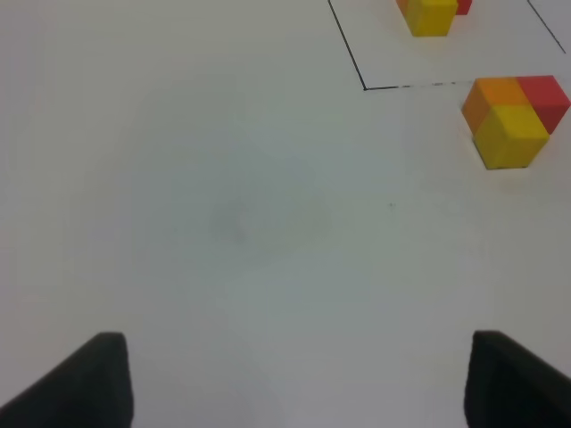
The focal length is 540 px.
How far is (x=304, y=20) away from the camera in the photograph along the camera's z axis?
1.978ft

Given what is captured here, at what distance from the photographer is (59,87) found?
50.3cm

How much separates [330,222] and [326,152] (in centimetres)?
7.9

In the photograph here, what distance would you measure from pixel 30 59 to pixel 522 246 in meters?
0.476

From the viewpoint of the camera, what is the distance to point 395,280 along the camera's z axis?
1.335ft

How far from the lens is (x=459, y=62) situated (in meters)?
0.580

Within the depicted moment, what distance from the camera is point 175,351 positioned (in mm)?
358

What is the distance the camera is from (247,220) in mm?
429

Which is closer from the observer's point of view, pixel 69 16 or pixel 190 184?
pixel 190 184

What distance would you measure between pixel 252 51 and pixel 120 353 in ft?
1.595

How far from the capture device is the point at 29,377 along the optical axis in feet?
1.115

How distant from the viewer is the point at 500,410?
3.96 inches

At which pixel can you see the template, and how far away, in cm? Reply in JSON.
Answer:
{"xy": [431, 15], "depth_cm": 58.5}

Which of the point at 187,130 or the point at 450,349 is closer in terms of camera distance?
the point at 450,349

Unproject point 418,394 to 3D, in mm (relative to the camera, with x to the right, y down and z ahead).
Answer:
(84, 115, 355)

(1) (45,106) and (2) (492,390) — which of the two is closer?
(2) (492,390)

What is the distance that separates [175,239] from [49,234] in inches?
3.60

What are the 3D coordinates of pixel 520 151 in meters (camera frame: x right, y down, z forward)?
(0.198, -0.057, 0.469)
